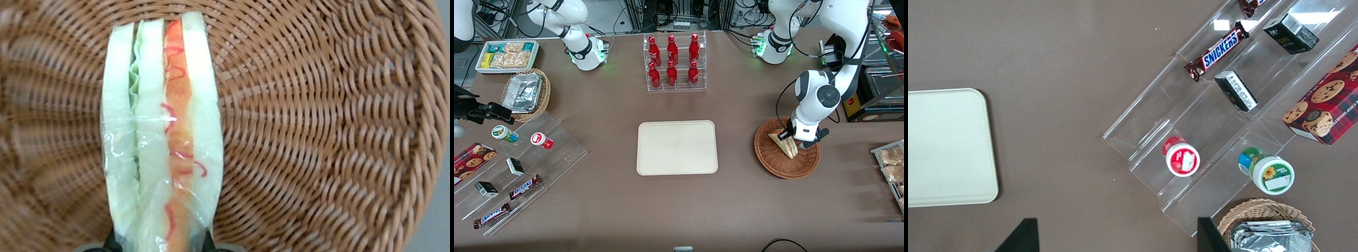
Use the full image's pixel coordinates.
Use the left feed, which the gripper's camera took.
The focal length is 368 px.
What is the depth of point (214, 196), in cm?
14.3
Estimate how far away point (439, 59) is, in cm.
18.5
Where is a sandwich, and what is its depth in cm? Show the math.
Location: (162, 144)
Endpoints: (105, 178), (222, 169)
Apparent span = √((222 - 105)² + (178 - 169)²) = 117 px
Physical span ≈ 4.6 cm
Depth = focal length × physical span / apparent span = 368 × 4.6 / 117 = 14.5 cm
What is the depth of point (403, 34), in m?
0.19
